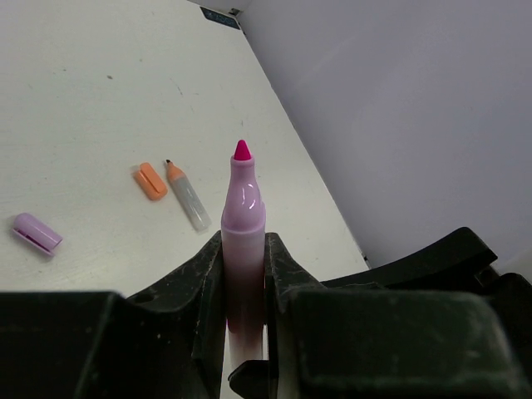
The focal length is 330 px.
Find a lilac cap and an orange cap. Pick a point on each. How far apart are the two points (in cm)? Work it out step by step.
Lilac cap: pixel (37, 233), depth ≈ 28.2 cm
Orange cap: pixel (150, 179), depth ≈ 38.9 cm
Gap across the image ≈ 8.4 cm
Depth gap = 38.9 - 28.2 = 10.7 cm
Distance = √(gap across the image² + depth gap²) = √(8.4² + 10.7²) = 13.6 cm
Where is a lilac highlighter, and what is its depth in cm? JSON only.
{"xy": [243, 212], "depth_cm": 10.1}
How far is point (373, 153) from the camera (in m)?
0.687
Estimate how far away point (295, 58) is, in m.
0.749
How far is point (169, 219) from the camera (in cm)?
40.3
